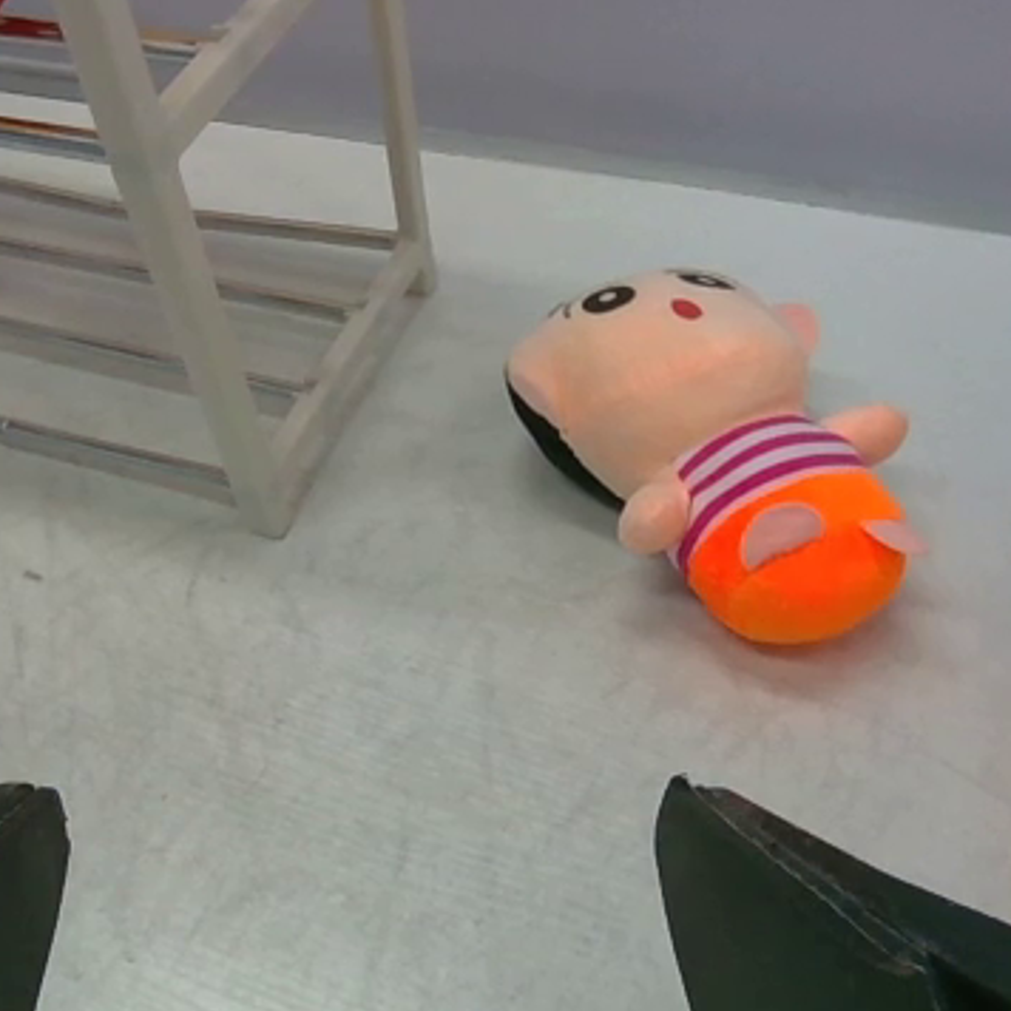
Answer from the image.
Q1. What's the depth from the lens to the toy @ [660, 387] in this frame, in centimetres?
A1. 41.5

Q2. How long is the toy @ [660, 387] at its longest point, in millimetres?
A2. 163

